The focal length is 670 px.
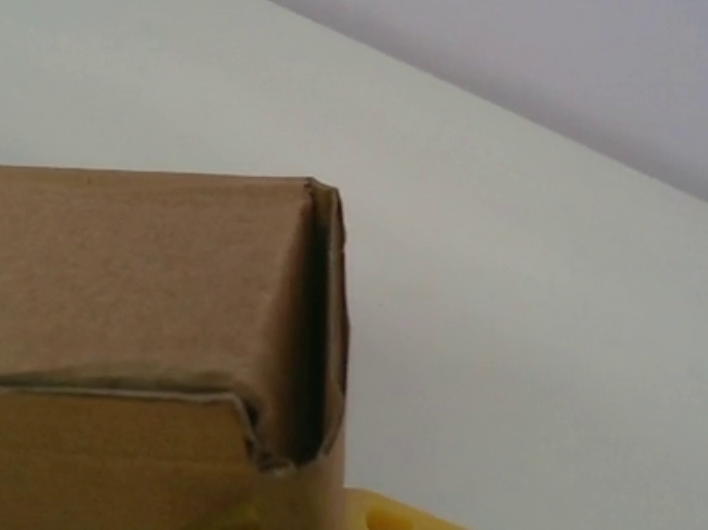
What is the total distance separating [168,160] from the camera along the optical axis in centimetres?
36.2

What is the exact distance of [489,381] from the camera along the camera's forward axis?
32.7 centimetres

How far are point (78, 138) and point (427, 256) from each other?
0.201 m

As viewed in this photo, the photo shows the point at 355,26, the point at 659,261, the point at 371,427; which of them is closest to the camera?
the point at 371,427

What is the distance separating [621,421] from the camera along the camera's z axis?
1.098 ft

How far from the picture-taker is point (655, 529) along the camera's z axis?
0.301 metres

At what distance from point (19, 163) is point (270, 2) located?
0.243 m

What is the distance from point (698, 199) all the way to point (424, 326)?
261mm

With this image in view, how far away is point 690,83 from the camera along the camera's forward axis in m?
0.431

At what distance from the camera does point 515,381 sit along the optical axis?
33.2 centimetres

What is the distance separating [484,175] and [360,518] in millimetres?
370

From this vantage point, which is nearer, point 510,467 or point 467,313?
point 510,467

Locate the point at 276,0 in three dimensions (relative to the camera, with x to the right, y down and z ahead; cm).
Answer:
(-5.8, -19.7, 49.7)

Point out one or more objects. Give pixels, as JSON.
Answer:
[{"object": "paper box", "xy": [14, 273]}]

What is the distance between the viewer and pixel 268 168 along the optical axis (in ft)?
1.245

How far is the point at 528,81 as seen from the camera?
47.0 centimetres

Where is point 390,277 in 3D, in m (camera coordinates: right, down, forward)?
(0.018, 0.006, 0.353)

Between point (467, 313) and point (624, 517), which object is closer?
point (624, 517)
